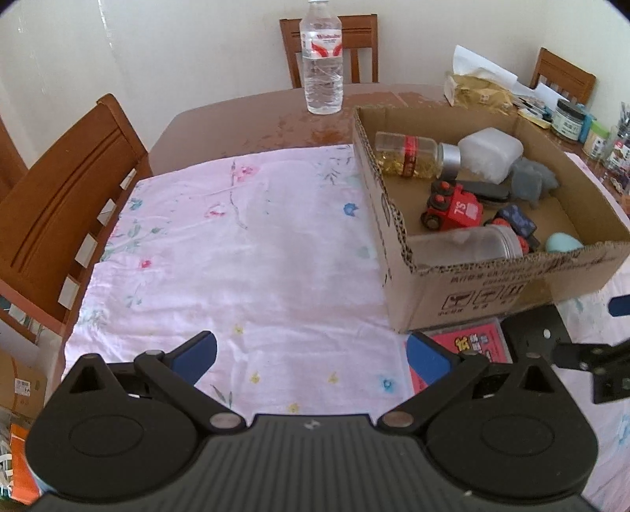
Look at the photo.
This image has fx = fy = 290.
Prompt: What's the distance from my viewpoint to the spot at pixel [277, 365]?
Response: About 199 mm

Prompt: Along the viewing direction, how far away is the spot at pixel [383, 189]?
Response: About 197 mm

Prompt: How much distance separates the camera from the spot at pixel [207, 214]?
Response: About 307 mm

Prompt: Find the depth of the spot at pixel [265, 405].
Response: About 181 mm

